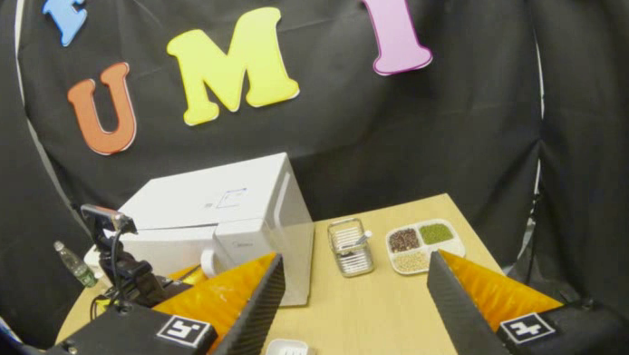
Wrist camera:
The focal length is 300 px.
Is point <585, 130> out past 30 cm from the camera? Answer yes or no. Yes.
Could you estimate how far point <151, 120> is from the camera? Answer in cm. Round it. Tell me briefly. Point <151, 120> lies at roughly 80 cm from the camera.
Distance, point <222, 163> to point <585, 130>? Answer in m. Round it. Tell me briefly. The Euclidean distance from point <222, 163> to point <585, 130> measures 1.11 m.
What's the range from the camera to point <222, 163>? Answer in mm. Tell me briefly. Seen from the camera, point <222, 163> lies at a depth of 871 mm.
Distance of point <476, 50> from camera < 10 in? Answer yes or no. No.
